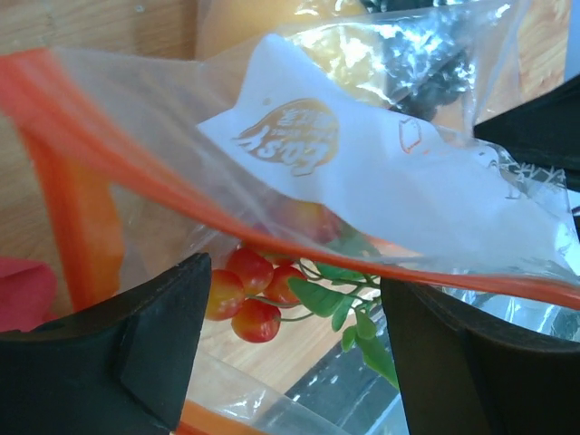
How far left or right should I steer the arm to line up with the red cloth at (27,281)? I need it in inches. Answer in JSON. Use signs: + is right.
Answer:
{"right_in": -4}
